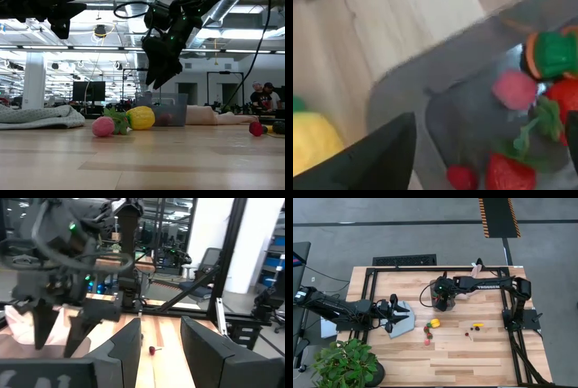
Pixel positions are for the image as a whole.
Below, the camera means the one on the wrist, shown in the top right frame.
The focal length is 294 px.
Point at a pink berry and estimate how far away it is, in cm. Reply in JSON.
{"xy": [515, 88], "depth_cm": 19.5}
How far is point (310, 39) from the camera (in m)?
0.234
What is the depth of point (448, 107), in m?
0.218
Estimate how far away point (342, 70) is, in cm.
22.9
